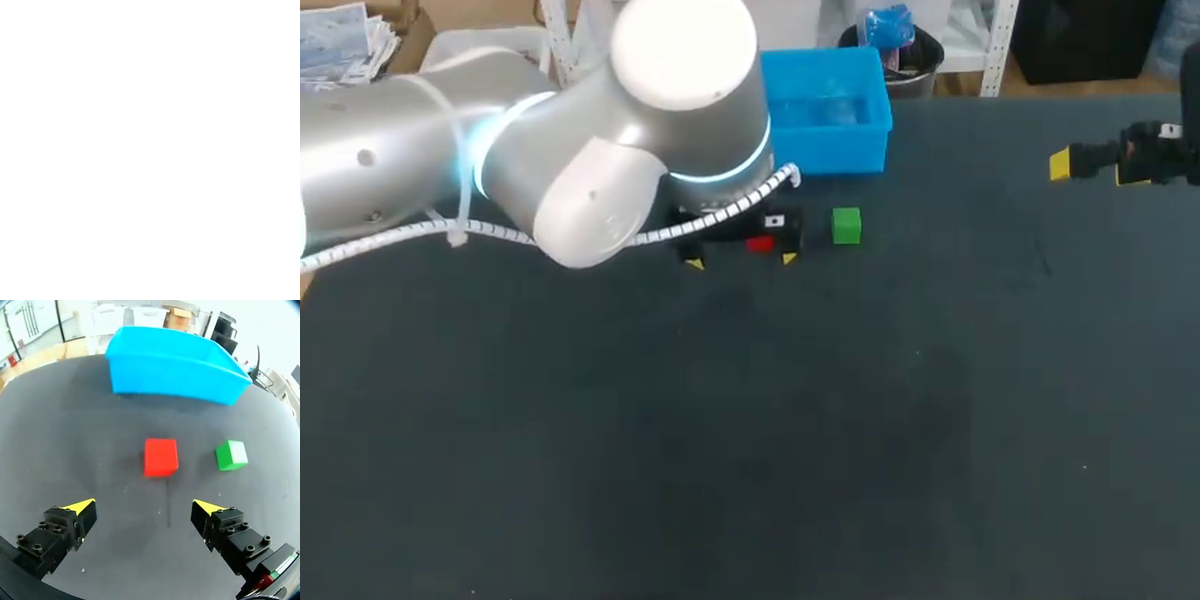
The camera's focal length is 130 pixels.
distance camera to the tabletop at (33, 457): 0.125 metres
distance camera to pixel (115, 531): 0.112 metres
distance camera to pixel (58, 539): 0.042 metres
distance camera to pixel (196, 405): 0.194 metres
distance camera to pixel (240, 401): 0.228 metres
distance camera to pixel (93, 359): 0.227 metres
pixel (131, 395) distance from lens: 0.185 metres
